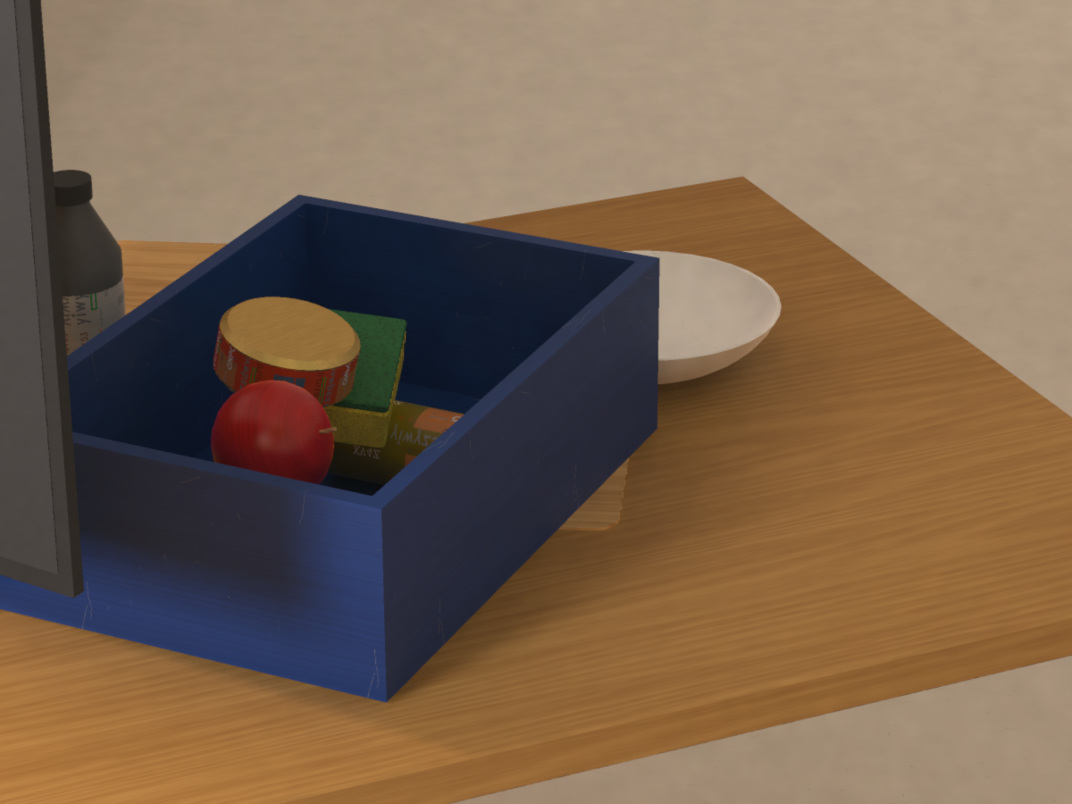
Operator: Tell me which of point (1060,183) and point (312,565) sits nearer to the lens. Format: JSON
Robot: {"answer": "point (312,565)"}
Operator: Depth to the can at (287,347), please. Answer in meters. Format: JSON
Robot: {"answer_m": 1.90}
Operator: Pick the farther one: point (94,579) or point (3,264). Format: JSON
Robot: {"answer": "point (94,579)"}
